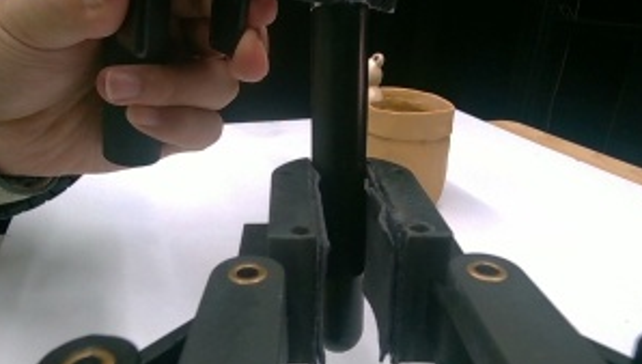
The spot at pixel (158, 67) has a depth from the camera of 164mm.
The spot at pixel (403, 61) and the spot at pixel (74, 42) are 1031mm apart.
Between the spot at pixel (11, 302) and the spot at pixel (16, 257), the object deeper in the scene is the spot at pixel (16, 257).
The estimated depth of the spot at pixel (74, 42) from the camera is 150mm.
Measured from the camera, the spot at pixel (403, 61) is 1114mm away.
The direct distance between the spot at pixel (11, 302) and the spot at pixel (16, 257) works out to 45mm.
The range from the camera to the spot at pixel (59, 11) is 138mm.
Seen from the camera, the spot at pixel (604, 132) lies at a depth of 1415mm.
